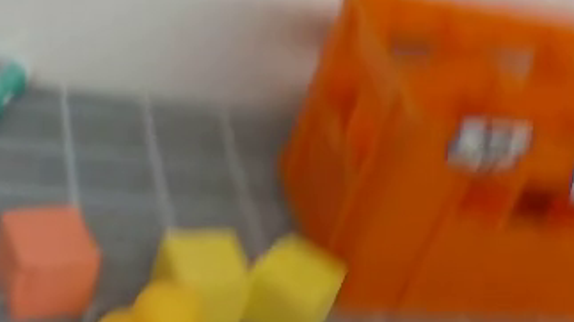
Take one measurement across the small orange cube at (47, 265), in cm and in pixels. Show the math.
True size ~ 5.0 cm
Opposite edges: (47, 207), (47, 317)
Size in the image = 317 - 207 = 110 px
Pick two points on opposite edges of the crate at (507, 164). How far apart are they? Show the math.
True size ~ 17.7 cm
Opposite edges: (502, 321), (550, 12)
Size in the image = sqrt((550 - 502)**2 + (321 - 12)**2) = 313 px
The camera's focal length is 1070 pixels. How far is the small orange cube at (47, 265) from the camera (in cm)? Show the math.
Distance = focal length * true size / size in the image = 1070 * 5.0 / 110 = 48.6 cm
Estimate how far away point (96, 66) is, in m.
0.635
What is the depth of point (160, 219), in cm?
56.7
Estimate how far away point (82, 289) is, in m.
0.487
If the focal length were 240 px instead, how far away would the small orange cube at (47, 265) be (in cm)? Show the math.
Distance = focal length * true size / size in the image = 240 * 5.0 / 110 = 10.9 cm
